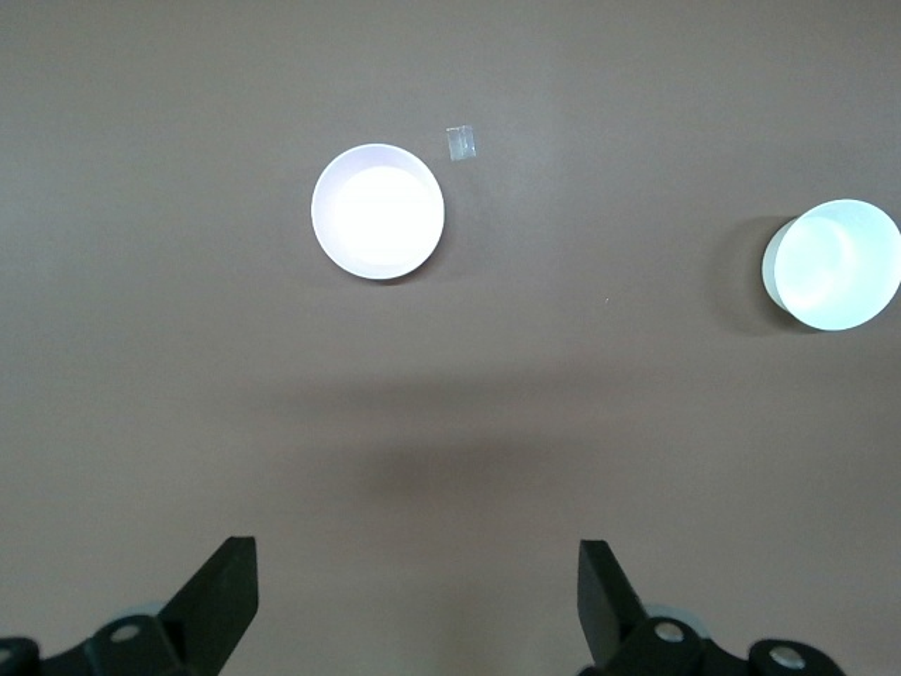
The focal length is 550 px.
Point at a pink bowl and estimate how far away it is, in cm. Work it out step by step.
Pixel: (377, 211)
Edges: (330, 164), (425, 259)
Span in the image = sqrt((425 - 330)**2 + (259 - 164)**2) = 134 px
True span ~ 12.6 cm
Distance = focal length * true span / span in the image = 550 * 12.6 / 134 = 51.7 cm
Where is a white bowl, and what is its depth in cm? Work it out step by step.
Pixel: (834, 262)
Edges: (804, 213), (868, 320)
Span in the image = sqrt((868 - 804)**2 + (320 - 213)**2) = 125 px
True span ~ 12.1 cm
Distance = focal length * true span / span in the image = 550 * 12.1 / 125 = 53.2 cm
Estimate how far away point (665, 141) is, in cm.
51.3
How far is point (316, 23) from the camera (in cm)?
49.4
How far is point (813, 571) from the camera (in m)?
0.592
